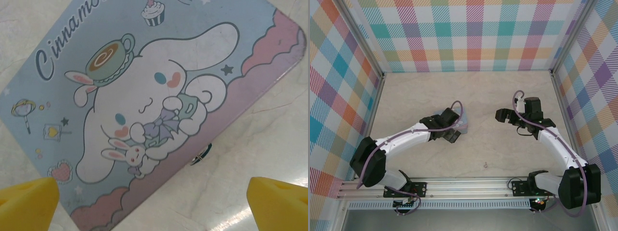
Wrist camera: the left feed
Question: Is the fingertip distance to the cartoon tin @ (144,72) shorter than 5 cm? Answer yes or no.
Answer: no

